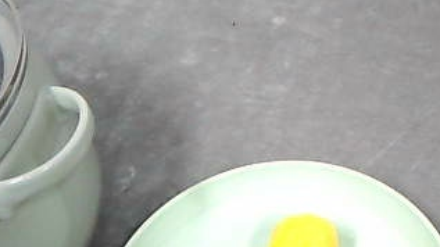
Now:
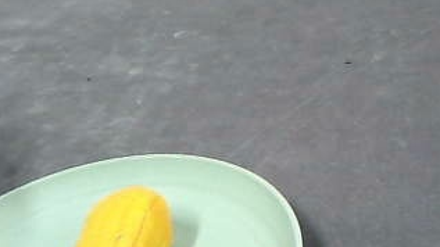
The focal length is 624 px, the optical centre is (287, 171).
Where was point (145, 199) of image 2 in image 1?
[320, 230]
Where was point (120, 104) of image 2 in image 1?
[268, 65]
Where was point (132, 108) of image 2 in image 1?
[281, 74]
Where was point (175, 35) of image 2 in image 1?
out of view
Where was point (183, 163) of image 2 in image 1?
[345, 175]
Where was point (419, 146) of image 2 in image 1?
out of view
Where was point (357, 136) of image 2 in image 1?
out of view
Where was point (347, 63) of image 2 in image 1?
out of view
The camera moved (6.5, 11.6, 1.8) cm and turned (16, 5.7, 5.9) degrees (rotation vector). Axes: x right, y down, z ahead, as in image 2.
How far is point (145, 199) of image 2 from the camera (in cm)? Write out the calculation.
Same point in image 1: (320, 230)
Lens distortion: small
Corrected for the turn = (320, 230) rotated by (-16, -5.7, -5.9) degrees = (273, 414)
Shift in y = 414 - 199 = 215 px
Pixels from centre = 414 - 171 = 243 px
Depth = (focal length * move down - pixels from centre * move ahead) / shift = (624 * 11.6 - 243 * 1.8) / 215 = (7238.4 - 437.4) / 215 = 6801 / 215 = 31.6 cm
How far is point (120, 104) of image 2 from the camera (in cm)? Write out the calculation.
Same point in image 1: (268, 65)
Lens distortion: small
Corrected for the turn = (268, 65) rotated by (-16, -5.7, -5.9) degrees = (204, 246)
Shift in y = 246 - 104 = 142 px
Pixels from centre = 246 - 171 = 75 px
Depth = (focal length * move down - pixels from centre * move ahead) / shift = (624 * 11.6 - 75 * 1.8) / 142 = (7238.4 - 135) / 142 = 7103.4 / 142 = 50.0 cm
